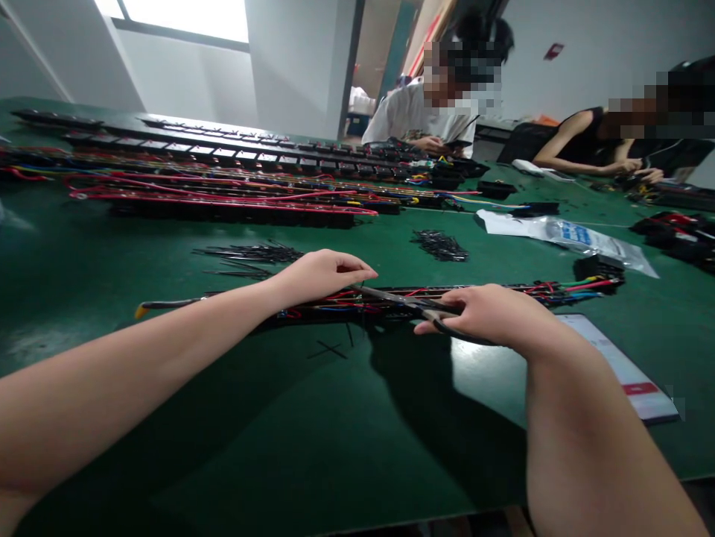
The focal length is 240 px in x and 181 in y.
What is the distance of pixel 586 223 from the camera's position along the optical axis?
0.702m

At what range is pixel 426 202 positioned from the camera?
61.9cm

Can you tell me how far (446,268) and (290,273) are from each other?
0.290 m

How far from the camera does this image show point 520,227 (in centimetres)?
59.3

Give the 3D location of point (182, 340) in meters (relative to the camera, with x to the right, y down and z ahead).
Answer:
(-0.137, 0.075, 0.185)

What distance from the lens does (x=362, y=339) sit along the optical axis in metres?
0.289

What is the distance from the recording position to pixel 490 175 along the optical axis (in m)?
0.939

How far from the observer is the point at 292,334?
0.922 feet

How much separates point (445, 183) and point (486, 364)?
69.1 cm

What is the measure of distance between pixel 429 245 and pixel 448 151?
0.780 m

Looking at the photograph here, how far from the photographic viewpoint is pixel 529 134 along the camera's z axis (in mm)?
1443

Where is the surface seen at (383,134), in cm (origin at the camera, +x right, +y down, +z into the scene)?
(11.8, -80.8, 108.3)

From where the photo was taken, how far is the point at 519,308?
21.4 cm

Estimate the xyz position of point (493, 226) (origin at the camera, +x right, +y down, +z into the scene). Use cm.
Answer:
(32.6, -13.4, 58.1)

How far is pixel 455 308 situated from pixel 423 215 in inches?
15.61

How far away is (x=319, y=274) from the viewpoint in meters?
0.250

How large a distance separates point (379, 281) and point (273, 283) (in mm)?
176

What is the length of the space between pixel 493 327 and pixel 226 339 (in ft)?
0.776
